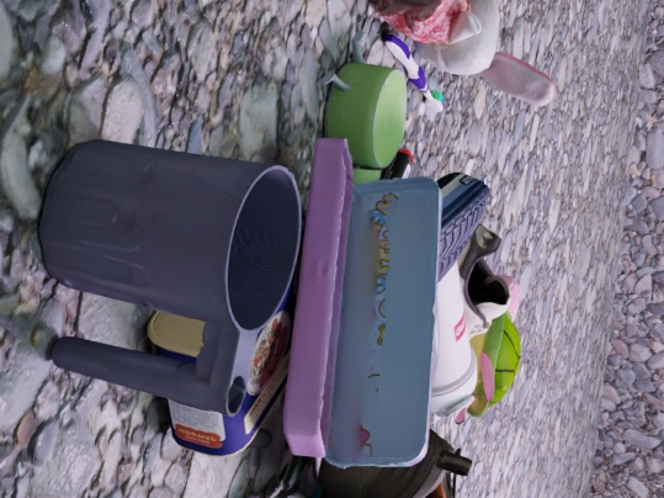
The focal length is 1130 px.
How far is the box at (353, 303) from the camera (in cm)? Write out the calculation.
Endpoints: (347, 144), (328, 463)
Real span ≈ 21.4 cm
Apparent span = √((347 - 328)² + (463 - 144)²) = 320 px
Distance = focal length · real span / apparent span = 1130 · 21.4 / 320 = 75.6 cm
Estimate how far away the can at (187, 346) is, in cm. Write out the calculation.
Endpoints: (290, 297), (178, 444)
Real span ≈ 11.6 cm
Apparent span = √((290 - 178)² + (444 - 297)²) = 185 px
Distance = focal length · real span / apparent span = 1130 · 11.6 / 185 = 70.9 cm
